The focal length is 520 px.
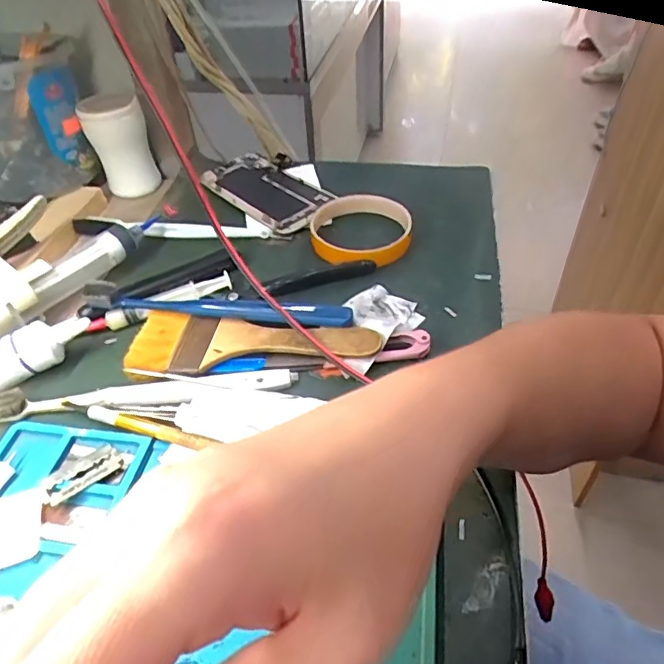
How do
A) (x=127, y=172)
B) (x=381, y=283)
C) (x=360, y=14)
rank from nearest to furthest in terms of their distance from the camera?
(x=381, y=283) → (x=127, y=172) → (x=360, y=14)

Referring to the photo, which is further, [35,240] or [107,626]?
[35,240]

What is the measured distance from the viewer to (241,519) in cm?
11.4

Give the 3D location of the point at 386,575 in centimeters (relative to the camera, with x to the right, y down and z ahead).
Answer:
(1.3, 5.9, 12.7)

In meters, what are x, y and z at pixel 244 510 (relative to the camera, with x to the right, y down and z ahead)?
(-0.019, 0.039, 0.115)

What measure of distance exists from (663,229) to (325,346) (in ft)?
2.09

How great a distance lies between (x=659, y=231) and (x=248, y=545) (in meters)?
0.81

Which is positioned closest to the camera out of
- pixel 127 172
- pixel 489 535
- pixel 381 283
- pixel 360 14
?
pixel 489 535

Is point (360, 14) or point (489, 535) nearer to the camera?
point (489, 535)

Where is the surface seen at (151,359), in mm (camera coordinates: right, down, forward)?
(-116, 18, 335)

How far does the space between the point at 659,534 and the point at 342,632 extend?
1068mm

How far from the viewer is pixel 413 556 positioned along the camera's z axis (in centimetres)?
13.2

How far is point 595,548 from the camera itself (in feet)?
3.19

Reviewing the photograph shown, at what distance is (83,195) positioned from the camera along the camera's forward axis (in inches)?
18.83

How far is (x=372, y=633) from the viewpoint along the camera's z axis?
123 mm

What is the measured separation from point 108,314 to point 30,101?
8.21 inches

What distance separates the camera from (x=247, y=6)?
981 mm

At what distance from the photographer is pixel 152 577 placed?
0.340 ft

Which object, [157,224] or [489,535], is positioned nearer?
[489,535]

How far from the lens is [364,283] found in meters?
0.39

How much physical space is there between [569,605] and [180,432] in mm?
395

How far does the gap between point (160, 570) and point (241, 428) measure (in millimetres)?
186

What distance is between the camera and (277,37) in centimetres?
99.2
